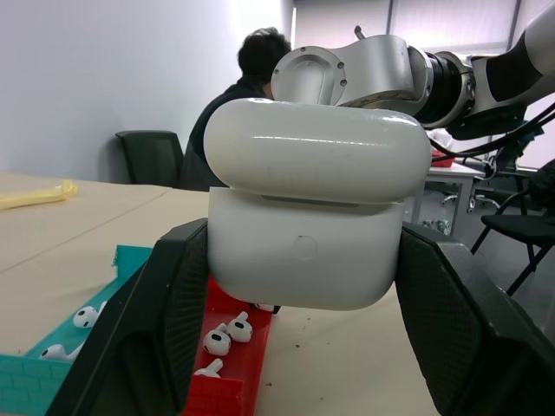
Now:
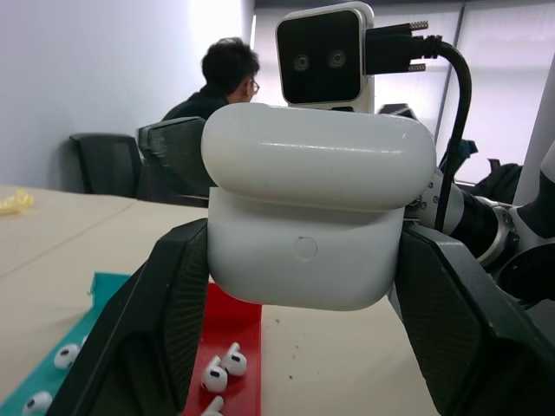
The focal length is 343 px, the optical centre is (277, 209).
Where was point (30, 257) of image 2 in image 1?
[68, 236]
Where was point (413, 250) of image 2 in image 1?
on the gripper
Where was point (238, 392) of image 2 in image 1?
[239, 357]
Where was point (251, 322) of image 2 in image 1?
hidden
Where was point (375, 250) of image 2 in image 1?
moved
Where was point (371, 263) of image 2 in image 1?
moved
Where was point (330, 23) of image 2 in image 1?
out of view
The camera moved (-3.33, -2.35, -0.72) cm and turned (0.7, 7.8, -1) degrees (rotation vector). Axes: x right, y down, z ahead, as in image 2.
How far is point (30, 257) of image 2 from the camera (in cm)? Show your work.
Same point in image 1: (68, 236)
Lens distortion: small
Without the rotation = (68, 236) rotated by (-0.7, -7.8, 1) degrees = (-3, 239)
Shift in x = -3 - 30 = -33 px
Pixels from centre = -3 - 277 = -280 px
Depth = (focal length × move right - pixels from centre × move ahead) / shift = (343 × (-3.33) - (-280) × (-0.72)) / (-33) = (-1142.19 - 201.6) / (-33) = -1343.79 / (-33) = 40.7 cm
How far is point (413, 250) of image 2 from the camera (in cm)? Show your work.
Same point in image 1: it moves with the camera, so can't triangulate
Depth by eye ≈ 8.3 cm
